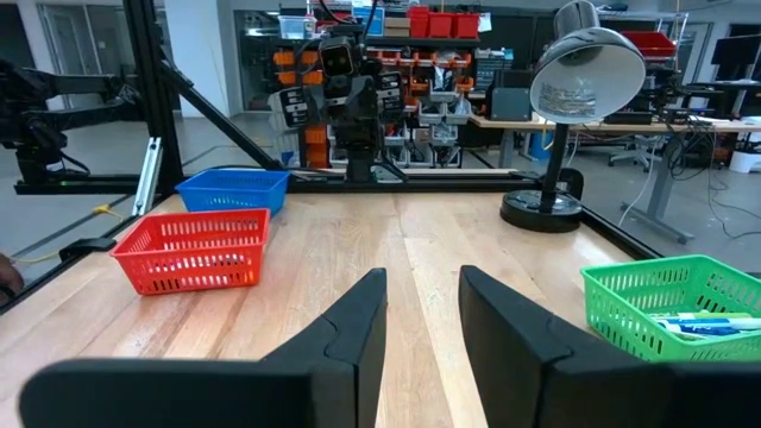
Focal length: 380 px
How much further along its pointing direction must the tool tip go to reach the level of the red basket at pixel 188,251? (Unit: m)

Still 0.257 m.

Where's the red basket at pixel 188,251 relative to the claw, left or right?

Hmm, left.

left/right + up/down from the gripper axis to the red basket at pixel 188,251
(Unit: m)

It's 0.210 m left and 0.117 m down in the gripper's frame.

